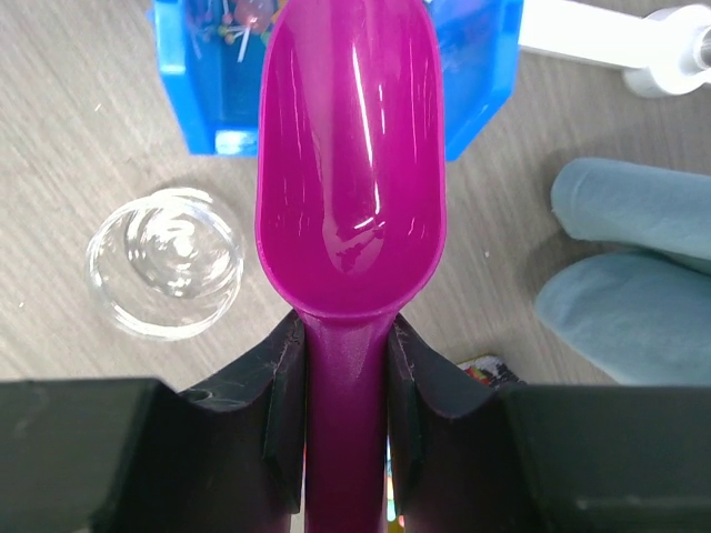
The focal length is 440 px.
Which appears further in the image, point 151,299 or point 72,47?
point 151,299

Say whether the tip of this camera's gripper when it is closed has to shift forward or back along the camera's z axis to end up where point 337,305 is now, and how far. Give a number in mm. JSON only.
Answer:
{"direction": "back", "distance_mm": 29}

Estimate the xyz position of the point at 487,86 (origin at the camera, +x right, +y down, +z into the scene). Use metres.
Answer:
(0.059, -0.082, 0.198)

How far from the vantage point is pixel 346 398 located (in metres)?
0.119

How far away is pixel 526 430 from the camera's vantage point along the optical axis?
3.4cm

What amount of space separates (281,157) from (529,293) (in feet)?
0.975

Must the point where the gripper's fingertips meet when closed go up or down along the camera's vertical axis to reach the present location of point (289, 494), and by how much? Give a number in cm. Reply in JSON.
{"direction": "down", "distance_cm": 2.9}

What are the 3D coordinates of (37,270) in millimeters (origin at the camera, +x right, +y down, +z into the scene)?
(-213, 3, 287)

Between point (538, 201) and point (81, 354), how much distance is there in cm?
36.2

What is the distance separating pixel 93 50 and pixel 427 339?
30.5cm

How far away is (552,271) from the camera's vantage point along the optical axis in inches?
14.39

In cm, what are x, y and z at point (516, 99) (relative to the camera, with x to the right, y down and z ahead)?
(11.5, -12.0, 31.2)

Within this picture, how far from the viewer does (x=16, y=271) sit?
285mm

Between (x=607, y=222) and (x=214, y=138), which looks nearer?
(x=214, y=138)

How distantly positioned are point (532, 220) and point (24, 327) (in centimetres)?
38.1

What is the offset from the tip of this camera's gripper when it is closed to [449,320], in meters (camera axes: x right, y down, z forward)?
(0.079, 0.027, 0.212)

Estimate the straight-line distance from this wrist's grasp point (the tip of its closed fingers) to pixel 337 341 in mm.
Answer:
30

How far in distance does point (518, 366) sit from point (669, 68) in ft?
0.838

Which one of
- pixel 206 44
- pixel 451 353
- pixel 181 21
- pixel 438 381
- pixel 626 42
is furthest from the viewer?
pixel 451 353

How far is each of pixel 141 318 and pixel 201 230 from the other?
0.079 meters

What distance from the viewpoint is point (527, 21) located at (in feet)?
0.905

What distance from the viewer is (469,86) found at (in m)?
0.213

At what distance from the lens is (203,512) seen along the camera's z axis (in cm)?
4.9

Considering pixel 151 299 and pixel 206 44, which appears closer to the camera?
pixel 206 44

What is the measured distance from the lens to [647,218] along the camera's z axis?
233mm

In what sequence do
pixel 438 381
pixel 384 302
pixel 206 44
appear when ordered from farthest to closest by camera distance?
pixel 206 44
pixel 384 302
pixel 438 381

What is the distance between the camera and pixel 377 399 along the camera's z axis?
0.121 meters
